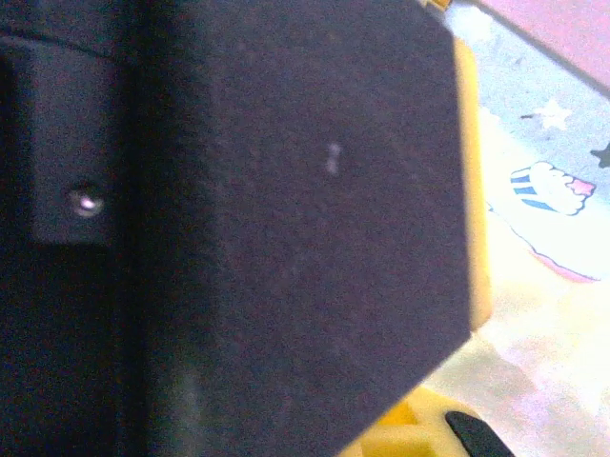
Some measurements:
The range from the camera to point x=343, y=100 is 0.034 meters.
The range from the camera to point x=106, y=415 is 0.029 meters.
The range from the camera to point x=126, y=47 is 0.028 meters.
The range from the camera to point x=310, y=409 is 0.030 meters.
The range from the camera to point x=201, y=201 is 0.027 meters.
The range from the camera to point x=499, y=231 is 0.118 meters.
